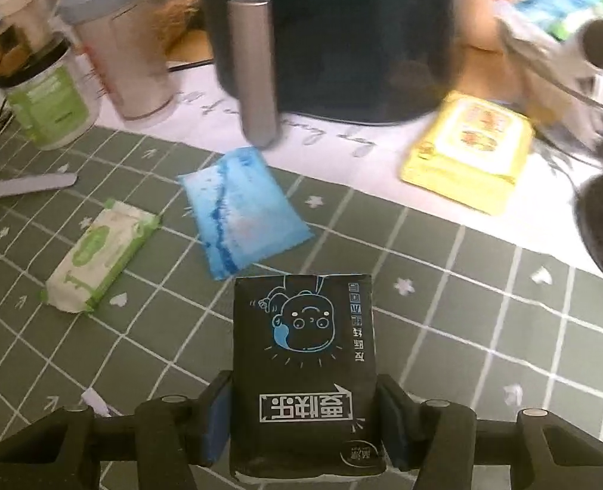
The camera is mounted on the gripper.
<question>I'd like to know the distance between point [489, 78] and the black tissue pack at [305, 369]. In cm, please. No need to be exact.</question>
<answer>46 cm</answer>
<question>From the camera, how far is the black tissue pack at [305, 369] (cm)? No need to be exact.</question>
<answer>13 cm</answer>
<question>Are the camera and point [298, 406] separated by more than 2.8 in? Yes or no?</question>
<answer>yes</answer>
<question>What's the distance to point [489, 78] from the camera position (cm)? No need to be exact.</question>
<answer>46 cm</answer>
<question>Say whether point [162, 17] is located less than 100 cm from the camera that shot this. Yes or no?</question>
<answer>yes</answer>
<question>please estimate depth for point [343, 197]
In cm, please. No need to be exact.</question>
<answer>37 cm</answer>
